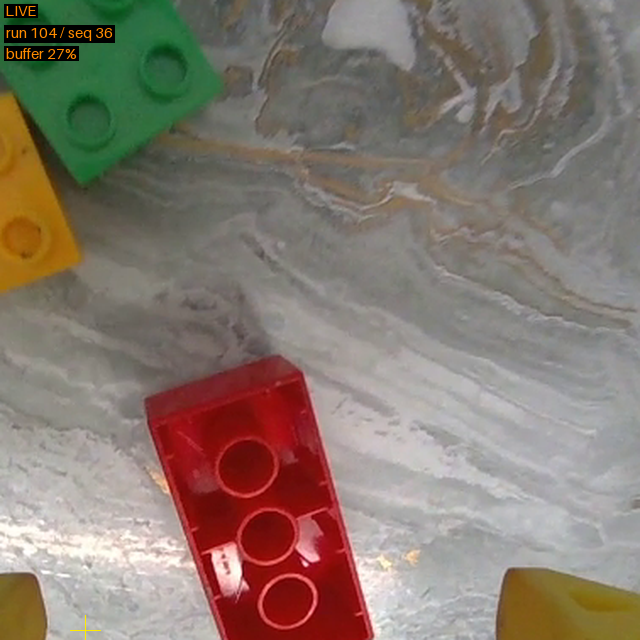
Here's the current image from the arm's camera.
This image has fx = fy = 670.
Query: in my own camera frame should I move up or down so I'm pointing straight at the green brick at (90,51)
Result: Up
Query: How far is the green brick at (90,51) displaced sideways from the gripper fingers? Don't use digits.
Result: Left: three centimetres
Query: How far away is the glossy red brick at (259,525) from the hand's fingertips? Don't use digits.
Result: Five centimetres
